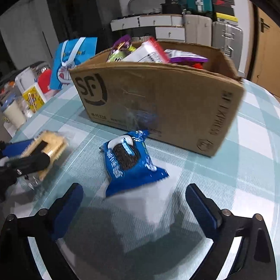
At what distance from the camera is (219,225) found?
5.6 cm

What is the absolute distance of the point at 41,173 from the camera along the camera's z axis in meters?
0.121

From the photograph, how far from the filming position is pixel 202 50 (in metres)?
0.175

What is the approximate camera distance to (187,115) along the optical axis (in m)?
0.124

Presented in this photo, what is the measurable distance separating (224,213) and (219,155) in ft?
0.361

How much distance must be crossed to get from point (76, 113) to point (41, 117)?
132mm

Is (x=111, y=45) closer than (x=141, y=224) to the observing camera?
No

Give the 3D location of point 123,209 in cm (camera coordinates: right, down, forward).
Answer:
(-1.7, 7.4, 12.6)

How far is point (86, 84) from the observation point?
0.508 ft

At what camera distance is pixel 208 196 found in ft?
0.407

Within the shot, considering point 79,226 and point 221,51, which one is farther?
point 221,51

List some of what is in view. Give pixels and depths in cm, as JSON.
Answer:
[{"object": "blue cookie pack", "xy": [130, 163], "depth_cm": 13.2}]

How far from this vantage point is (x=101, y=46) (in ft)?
5.258

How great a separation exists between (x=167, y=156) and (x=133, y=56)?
0.127m

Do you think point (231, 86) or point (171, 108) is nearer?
point (231, 86)

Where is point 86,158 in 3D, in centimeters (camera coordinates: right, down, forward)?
(-7.6, 2.5, 17.6)

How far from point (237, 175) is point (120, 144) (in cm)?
15.4

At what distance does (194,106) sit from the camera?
0.368ft
